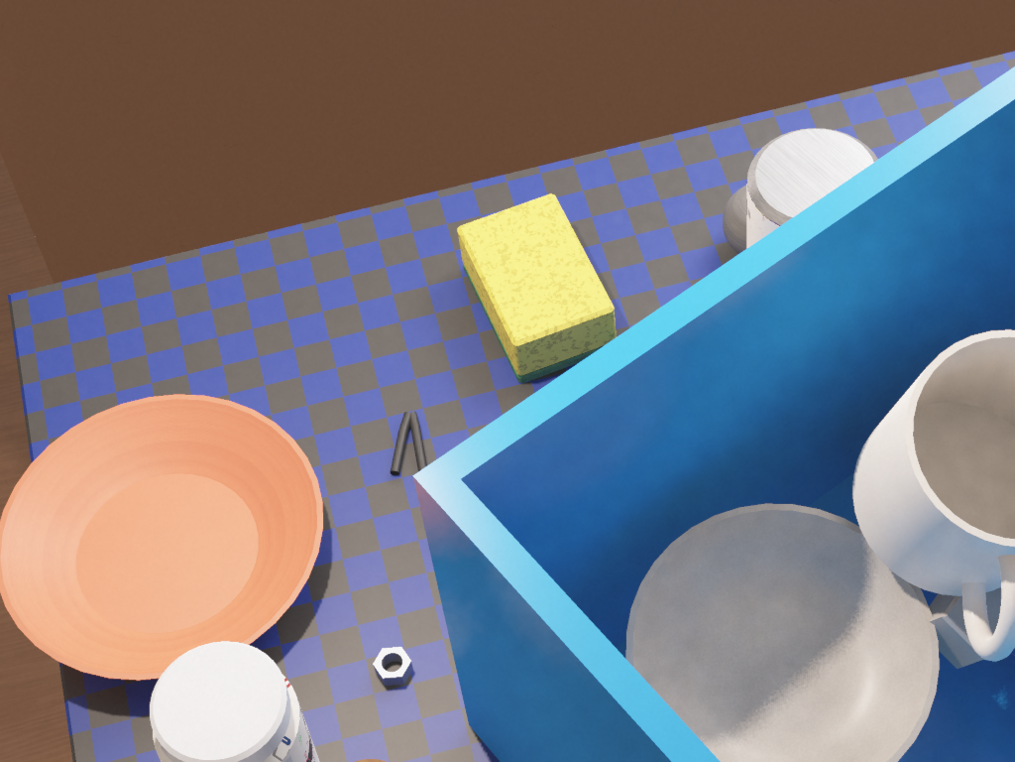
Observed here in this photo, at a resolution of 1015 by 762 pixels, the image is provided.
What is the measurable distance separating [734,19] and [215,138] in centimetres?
35.5

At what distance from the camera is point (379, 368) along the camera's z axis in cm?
121.0

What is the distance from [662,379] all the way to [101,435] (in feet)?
1.164

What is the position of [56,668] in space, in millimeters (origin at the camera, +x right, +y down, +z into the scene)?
(-436, 277, 2204)

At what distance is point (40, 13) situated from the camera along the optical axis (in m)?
1.377

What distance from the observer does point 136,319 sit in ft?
4.079

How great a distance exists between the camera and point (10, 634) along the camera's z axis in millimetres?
2230

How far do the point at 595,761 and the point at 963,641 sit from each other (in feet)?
0.587

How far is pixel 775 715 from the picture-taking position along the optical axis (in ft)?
3.280

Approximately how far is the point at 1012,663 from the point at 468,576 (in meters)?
0.301

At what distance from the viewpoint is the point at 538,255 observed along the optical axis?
1.198 meters

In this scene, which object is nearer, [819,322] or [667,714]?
[667,714]

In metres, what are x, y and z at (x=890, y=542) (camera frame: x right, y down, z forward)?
(0.162, 0.068, 0.965)

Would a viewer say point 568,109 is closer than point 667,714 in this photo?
No

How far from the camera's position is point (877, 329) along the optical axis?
1054mm

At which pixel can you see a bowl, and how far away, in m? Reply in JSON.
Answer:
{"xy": [785, 639], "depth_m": 1.014}

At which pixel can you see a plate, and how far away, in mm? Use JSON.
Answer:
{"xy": [159, 534], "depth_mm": 1158}

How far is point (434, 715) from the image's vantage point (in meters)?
1.090

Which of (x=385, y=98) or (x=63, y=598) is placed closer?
(x=63, y=598)
